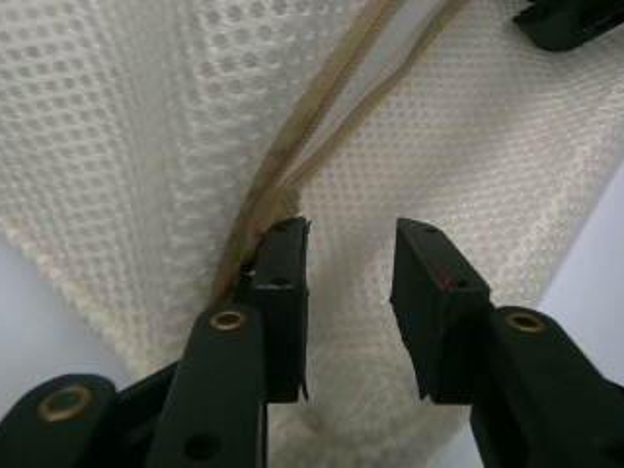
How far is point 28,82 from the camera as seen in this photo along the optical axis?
0.10 m

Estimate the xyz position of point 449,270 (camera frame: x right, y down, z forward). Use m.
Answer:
(0.026, 0.007, 0.079)

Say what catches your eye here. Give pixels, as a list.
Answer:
- mesh bag (110, 147)
- tan zipper (281, 170)

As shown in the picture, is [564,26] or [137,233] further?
[564,26]

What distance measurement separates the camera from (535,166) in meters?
0.15

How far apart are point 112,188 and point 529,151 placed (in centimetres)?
14.0

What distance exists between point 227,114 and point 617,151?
14.4 cm

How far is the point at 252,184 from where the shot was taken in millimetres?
98

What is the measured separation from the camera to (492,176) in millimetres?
151

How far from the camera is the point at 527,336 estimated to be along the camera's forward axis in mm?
66

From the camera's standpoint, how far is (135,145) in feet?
0.33

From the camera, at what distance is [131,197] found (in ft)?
0.34

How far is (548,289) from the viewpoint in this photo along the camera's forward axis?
0.14m

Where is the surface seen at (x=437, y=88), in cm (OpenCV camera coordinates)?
(4.8, -5.5, 16.1)

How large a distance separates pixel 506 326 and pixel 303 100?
0.198ft

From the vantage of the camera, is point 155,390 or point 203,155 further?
point 203,155

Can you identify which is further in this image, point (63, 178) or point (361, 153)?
point (361, 153)

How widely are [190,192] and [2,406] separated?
0.10 m
